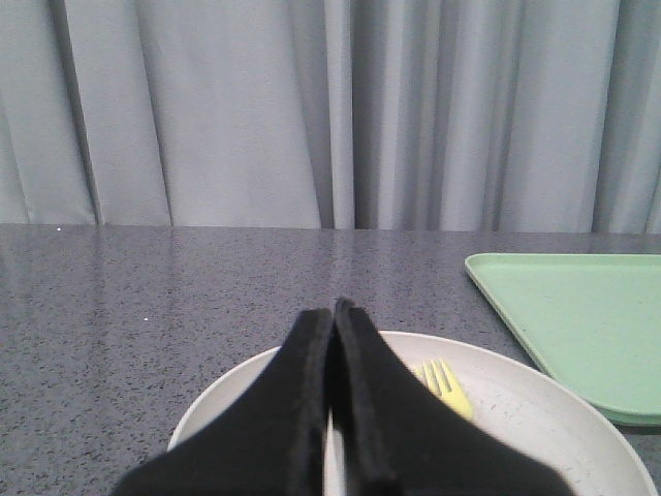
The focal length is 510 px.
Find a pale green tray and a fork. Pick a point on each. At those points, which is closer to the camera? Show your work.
Pale green tray: at (584, 312), depth ≈ 41.3 cm
Fork: at (435, 374), depth ≈ 30.1 cm
Compare the depths: 30.1 < 41.3
Answer: fork
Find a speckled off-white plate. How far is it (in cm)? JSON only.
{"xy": [522, 407], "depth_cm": 27.5}
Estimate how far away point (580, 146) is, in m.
0.637
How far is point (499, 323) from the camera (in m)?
0.396
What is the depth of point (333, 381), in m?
0.113
